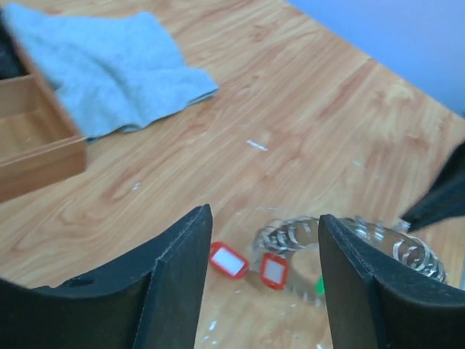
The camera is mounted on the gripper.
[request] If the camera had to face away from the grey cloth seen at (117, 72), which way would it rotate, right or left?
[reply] Right.
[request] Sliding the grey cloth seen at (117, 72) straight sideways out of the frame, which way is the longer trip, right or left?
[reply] Right.
